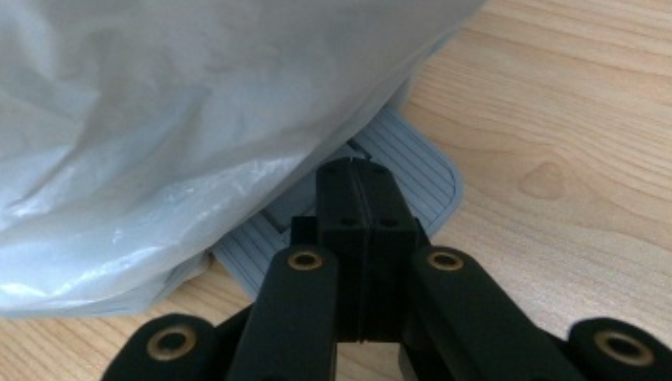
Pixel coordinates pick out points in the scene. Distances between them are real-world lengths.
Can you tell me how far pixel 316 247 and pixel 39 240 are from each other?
45mm

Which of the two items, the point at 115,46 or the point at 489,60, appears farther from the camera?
the point at 489,60

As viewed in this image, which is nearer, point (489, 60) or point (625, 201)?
point (625, 201)

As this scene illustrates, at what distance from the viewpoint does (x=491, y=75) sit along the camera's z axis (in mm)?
151

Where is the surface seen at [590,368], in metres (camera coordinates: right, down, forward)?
(0.032, 0.022, 0.055)

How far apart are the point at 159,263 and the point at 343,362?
0.190 ft

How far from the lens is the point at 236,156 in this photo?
6.4cm

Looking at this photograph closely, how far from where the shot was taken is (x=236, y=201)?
0.071 metres

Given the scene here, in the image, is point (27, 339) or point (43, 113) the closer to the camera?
point (43, 113)

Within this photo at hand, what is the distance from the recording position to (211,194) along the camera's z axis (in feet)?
0.228

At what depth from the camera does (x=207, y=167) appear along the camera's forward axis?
0.214 feet

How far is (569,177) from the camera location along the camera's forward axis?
0.132 m

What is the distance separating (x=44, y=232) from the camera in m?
0.061

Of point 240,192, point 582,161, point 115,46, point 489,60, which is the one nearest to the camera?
point 115,46

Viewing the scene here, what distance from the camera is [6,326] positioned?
114 mm

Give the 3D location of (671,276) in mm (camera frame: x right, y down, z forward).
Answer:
(89, 23, 117)

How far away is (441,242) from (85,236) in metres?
0.083

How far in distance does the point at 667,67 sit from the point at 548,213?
7.6 cm

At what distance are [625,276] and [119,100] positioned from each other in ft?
0.424

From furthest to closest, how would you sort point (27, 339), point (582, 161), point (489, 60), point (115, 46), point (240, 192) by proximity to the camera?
point (489, 60), point (582, 161), point (27, 339), point (240, 192), point (115, 46)

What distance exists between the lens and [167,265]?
2.91 inches

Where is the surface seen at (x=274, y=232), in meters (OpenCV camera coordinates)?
(-0.015, 0.010, 0.098)

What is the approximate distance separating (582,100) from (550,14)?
4.3 cm
